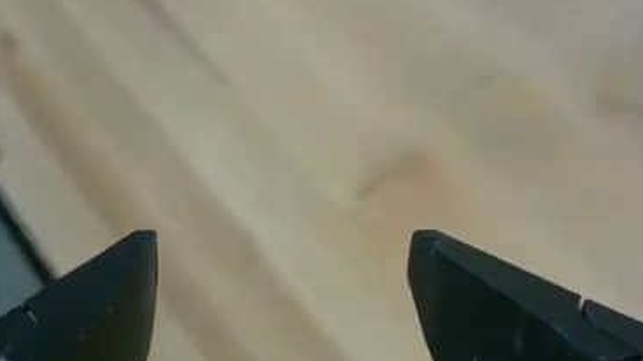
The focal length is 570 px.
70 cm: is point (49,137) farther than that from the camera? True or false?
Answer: false
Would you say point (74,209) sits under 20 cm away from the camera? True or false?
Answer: false
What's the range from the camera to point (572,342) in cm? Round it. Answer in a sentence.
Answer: That's 7 cm.
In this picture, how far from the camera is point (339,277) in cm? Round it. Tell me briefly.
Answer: Around 25 cm.
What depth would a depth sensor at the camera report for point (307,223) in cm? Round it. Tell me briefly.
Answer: Roughly 25 cm from the viewpoint.
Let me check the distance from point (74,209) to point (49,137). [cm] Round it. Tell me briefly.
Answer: Best guess: 5 cm.
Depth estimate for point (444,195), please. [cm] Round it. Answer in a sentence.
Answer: It's roughly 22 cm from the lens.
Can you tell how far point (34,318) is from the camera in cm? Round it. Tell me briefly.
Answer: Estimated at 7 cm.
